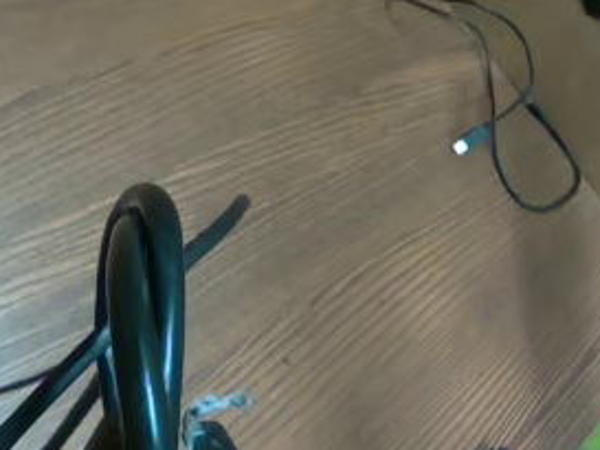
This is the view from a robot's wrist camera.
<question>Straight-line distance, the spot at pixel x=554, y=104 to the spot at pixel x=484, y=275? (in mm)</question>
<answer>299</answer>
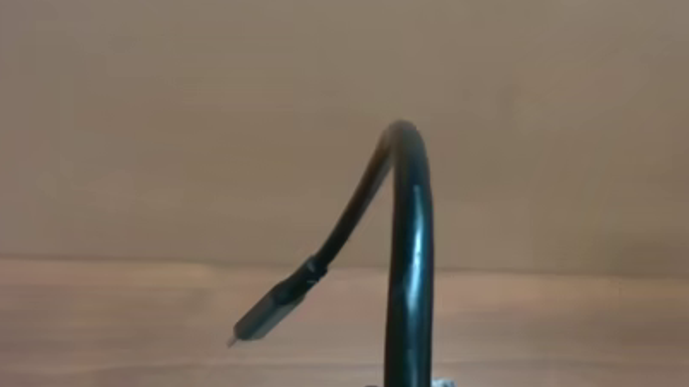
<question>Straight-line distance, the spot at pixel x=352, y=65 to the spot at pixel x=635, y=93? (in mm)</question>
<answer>342</answer>
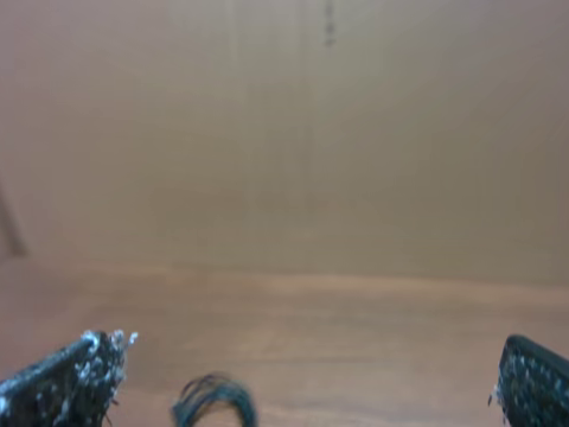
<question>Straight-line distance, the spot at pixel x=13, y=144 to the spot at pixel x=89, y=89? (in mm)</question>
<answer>285</answer>
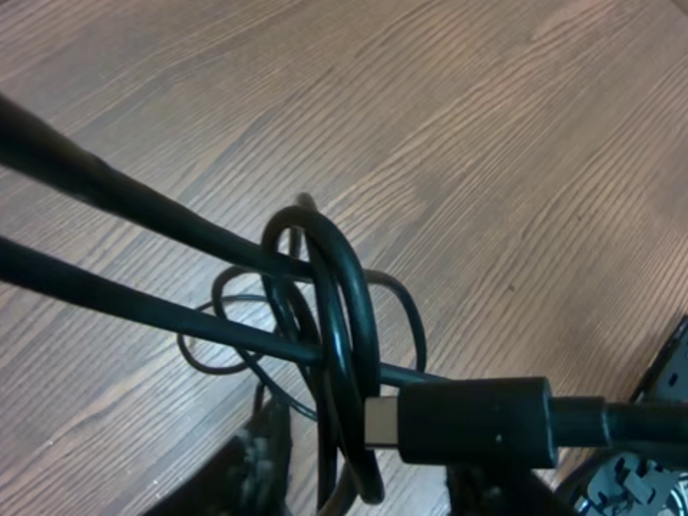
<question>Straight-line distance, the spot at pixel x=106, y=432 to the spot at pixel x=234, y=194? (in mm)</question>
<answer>238</answer>
